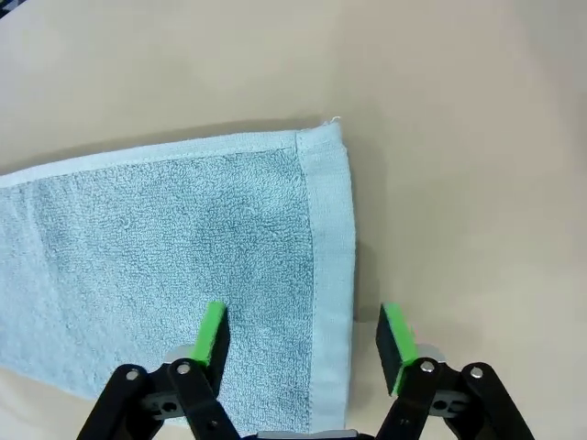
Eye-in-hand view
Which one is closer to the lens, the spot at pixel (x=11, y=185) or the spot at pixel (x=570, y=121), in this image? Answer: The spot at pixel (x=570, y=121).
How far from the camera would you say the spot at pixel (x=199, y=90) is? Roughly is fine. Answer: About 137 mm.
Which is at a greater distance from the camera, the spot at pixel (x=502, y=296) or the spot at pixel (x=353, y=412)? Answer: The spot at pixel (x=353, y=412).
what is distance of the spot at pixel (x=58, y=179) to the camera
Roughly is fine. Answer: About 155 mm.
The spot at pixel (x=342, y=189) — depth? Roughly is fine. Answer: About 137 mm.
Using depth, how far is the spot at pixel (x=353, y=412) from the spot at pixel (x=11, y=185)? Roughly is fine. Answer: About 263 mm.
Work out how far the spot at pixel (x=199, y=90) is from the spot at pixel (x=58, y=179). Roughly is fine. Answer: About 100 mm.
